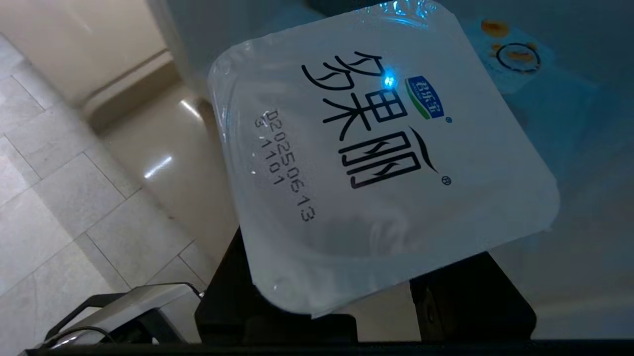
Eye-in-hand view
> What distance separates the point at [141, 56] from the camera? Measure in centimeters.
Around 40.3 cm.
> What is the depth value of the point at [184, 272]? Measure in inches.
Around 40.4 in.
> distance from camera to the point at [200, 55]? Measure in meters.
Around 0.291 m.
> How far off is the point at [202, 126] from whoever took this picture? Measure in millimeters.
Around 352 mm.
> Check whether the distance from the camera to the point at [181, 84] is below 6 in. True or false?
False.
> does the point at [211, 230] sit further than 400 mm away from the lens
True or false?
False.
